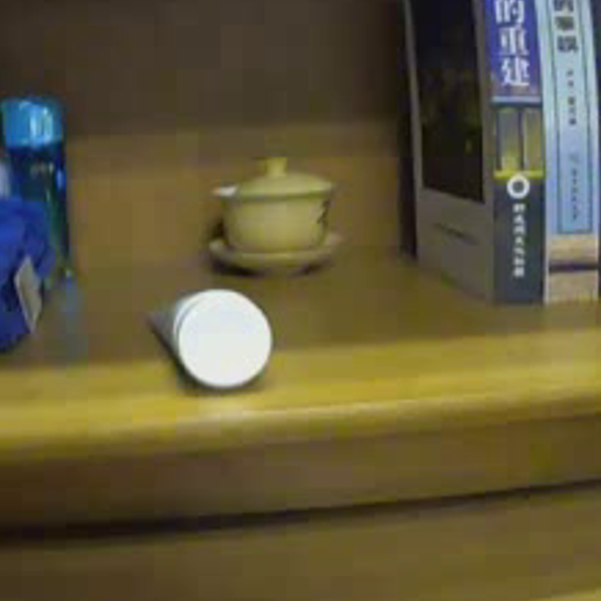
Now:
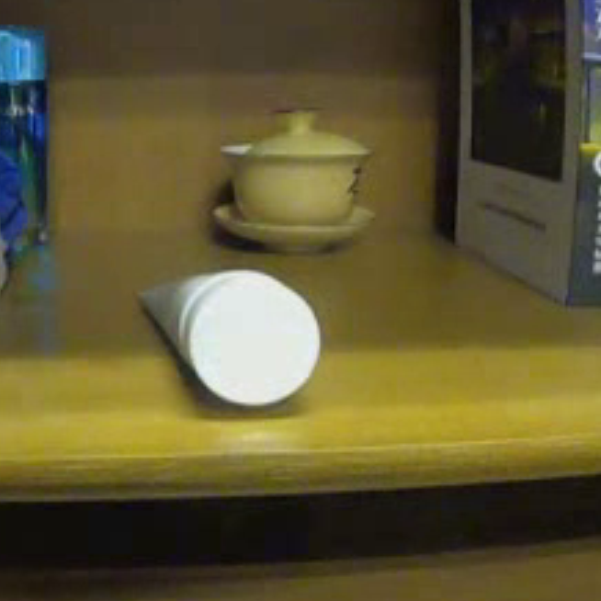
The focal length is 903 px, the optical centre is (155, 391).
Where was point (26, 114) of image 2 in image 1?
[47, 170]
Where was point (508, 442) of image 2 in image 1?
[413, 405]
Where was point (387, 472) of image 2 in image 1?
[324, 430]
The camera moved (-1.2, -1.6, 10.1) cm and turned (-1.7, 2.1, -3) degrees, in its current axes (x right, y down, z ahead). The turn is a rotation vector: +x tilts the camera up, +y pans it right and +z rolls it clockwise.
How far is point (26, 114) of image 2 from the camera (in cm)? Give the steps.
Match in image 1: (47, 170)
Lens distortion: too large to triangulate
Depth: about 48.3 cm
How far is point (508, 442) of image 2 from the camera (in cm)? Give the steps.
Match in image 1: (413, 405)
Lens distortion: too large to triangulate
Depth: about 23.7 cm
